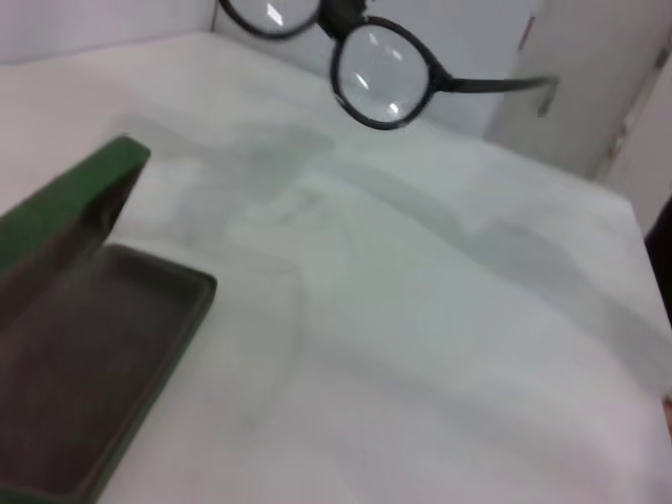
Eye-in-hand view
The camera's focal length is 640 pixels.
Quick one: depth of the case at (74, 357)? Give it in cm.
28.1 cm

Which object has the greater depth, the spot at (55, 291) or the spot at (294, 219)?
the spot at (294, 219)

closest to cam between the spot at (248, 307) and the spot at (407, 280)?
the spot at (248, 307)

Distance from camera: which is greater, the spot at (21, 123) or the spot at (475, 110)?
the spot at (475, 110)

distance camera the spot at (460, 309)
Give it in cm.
43.2 cm

